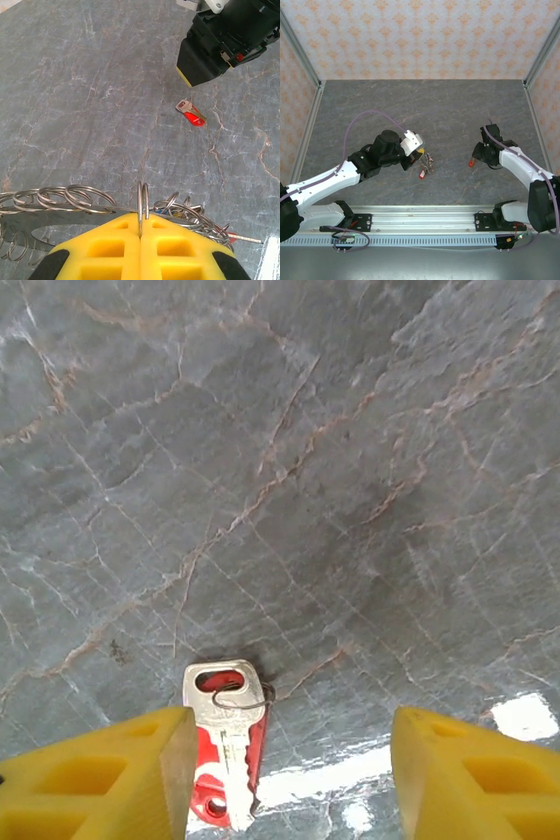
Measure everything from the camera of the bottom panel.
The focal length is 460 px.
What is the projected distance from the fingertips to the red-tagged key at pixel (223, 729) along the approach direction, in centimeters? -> 2.9
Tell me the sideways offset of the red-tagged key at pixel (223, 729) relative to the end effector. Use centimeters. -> left 2.1
